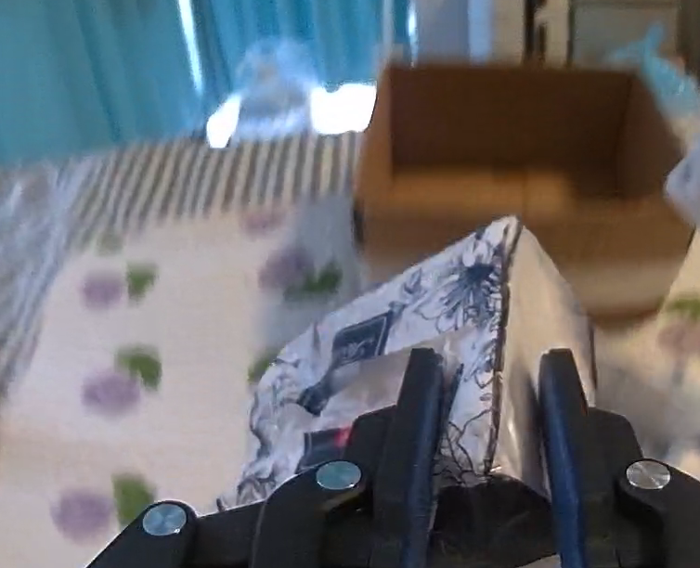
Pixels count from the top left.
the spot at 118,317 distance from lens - 0.440 m
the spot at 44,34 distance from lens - 1.225 m
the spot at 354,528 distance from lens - 0.078 m
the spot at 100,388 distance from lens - 0.390 m
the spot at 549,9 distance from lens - 1.582 m
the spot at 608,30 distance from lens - 1.618 m
